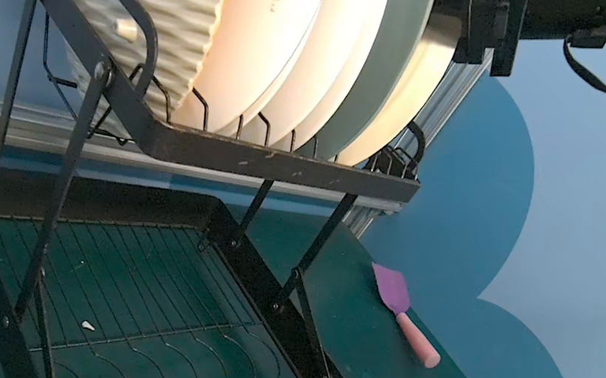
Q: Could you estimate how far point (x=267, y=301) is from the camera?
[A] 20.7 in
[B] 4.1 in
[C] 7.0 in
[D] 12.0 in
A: A
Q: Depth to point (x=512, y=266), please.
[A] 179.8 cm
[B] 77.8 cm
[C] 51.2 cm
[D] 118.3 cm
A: B
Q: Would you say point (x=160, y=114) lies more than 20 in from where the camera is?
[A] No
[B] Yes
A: A
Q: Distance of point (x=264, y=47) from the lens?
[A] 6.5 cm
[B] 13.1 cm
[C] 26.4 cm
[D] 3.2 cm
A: C
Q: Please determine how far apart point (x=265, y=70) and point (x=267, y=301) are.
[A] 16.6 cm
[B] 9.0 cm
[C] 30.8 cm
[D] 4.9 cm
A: C
